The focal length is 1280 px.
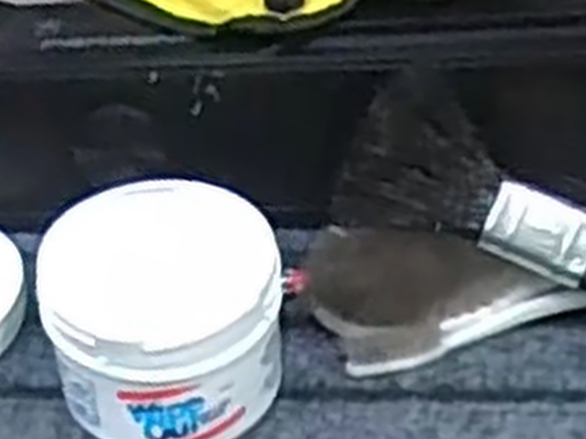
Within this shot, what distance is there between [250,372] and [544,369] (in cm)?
10.1

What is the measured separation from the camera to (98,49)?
0.445 meters

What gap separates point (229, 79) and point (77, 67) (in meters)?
0.053

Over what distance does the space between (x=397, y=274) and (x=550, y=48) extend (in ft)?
0.324

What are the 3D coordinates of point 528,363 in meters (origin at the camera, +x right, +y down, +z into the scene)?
(0.078, 0.048, 0.431)

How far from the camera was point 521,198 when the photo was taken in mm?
428

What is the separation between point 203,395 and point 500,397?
100 mm

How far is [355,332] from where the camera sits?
1.414 ft

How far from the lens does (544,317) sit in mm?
444

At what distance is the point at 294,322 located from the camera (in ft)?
1.468

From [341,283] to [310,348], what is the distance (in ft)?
0.088

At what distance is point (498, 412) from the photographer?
0.416 metres

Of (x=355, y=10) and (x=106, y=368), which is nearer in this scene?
(x=106, y=368)

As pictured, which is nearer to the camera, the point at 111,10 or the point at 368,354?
the point at 368,354

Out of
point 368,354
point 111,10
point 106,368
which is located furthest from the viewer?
point 111,10

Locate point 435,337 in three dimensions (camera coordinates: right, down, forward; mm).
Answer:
(47, 39, 430)

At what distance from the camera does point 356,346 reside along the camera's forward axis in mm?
427

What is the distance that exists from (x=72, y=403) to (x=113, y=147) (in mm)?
98

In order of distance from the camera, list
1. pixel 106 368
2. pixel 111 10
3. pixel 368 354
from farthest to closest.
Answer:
pixel 111 10 → pixel 368 354 → pixel 106 368

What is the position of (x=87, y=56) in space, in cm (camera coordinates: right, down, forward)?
(-7.2, -5.7, 44.4)

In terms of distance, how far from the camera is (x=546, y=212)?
426 mm

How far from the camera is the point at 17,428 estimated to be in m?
0.418
